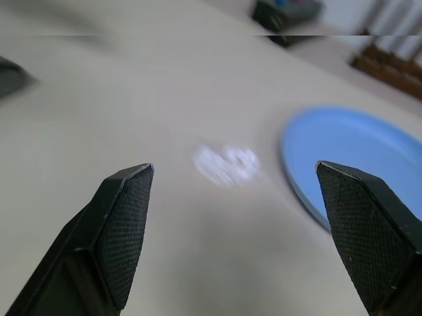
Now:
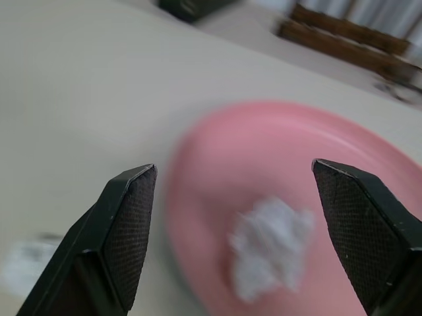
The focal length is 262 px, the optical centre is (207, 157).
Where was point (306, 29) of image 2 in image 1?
[377, 65]
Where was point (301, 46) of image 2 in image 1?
[369, 77]
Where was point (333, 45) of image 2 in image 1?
[398, 81]
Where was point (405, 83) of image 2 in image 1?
out of view
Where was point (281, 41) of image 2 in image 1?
[354, 71]
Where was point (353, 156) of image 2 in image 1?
[399, 154]
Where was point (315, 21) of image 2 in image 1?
[385, 60]
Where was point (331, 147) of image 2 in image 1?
[383, 145]
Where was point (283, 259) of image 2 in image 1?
hidden
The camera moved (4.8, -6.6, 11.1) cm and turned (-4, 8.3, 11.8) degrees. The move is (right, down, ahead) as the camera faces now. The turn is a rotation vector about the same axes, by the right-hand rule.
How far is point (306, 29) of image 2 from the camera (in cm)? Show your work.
Match in image 1: (377, 65)
Lens distortion: small
With the camera's turn undone = (377, 65) rotated by (4, -8.3, -11.8) degrees = (309, 24)
Parallax in y = 24 - 29 = -5 px, too small to triangulate
Estimated depth ≈ 39.0 cm
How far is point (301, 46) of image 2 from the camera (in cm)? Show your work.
Match in image 1: (369, 77)
Lens distortion: small
With the camera's turn undone = (369, 77) rotated by (4, -8.3, -11.8) degrees = (304, 36)
Parallax in y = 36 - 46 = -10 px
Pixels from centre = 36 - 157 = -121 px
Depth = (focal length * move down - pixels from centre * move ahead) / parallax = (262 * (-6.6) - (-121) * 11.1) / (-10) = (-1729.2 - (-1343.1)) / (-10) = -386.1 / (-10) = 38.6 cm
